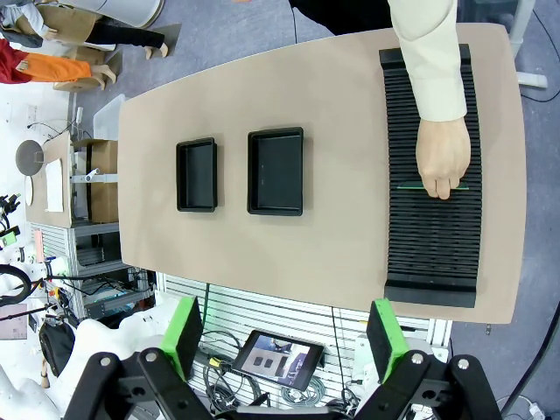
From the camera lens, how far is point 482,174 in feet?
1.602

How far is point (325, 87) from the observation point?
631mm

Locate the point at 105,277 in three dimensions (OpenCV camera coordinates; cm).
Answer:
(-142.7, 47.9, 227.9)

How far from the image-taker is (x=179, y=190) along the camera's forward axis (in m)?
0.837

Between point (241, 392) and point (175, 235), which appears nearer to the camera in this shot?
point (175, 235)

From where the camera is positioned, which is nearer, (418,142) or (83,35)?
(418,142)

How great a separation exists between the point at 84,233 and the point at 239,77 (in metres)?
1.617

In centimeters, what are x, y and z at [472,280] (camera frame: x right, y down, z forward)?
(36.1, 11.3, 49.7)

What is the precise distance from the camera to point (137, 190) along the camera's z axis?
97.7cm

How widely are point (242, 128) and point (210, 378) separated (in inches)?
36.16

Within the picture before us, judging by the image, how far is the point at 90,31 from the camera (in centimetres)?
155.8

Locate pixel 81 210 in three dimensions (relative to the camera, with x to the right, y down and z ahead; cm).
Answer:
(-160.0, -7.5, 219.7)

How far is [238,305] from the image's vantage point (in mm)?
985

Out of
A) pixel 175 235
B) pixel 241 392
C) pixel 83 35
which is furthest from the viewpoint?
pixel 83 35

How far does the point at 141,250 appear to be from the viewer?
3.269 ft

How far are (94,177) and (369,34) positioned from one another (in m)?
1.847

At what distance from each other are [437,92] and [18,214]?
351.0cm

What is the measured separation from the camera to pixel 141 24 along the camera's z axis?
2133 millimetres

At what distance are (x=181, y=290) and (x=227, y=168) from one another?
1.866 ft

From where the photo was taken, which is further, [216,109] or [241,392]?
[241,392]

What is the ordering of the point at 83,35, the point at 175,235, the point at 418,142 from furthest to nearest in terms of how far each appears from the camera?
the point at 83,35 > the point at 175,235 > the point at 418,142

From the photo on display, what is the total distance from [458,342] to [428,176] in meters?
1.293

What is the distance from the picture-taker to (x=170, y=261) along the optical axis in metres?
0.922
